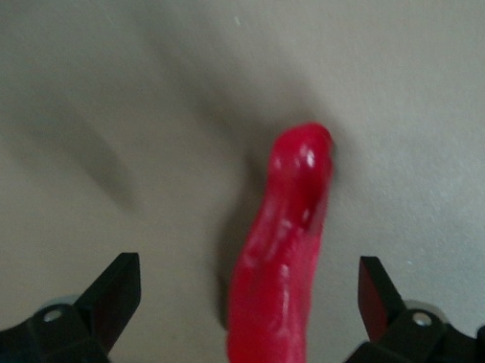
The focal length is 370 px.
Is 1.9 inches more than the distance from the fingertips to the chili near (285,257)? yes
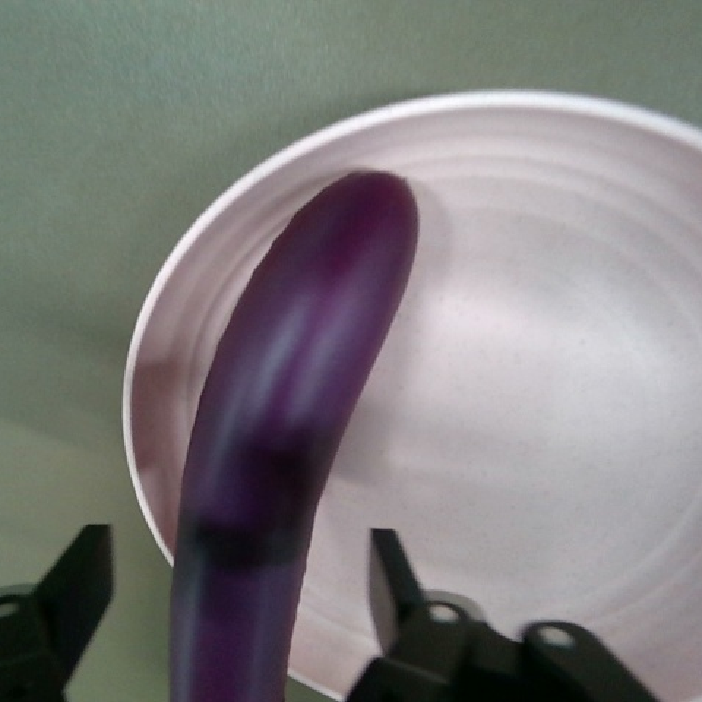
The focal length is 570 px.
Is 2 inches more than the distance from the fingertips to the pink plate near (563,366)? no
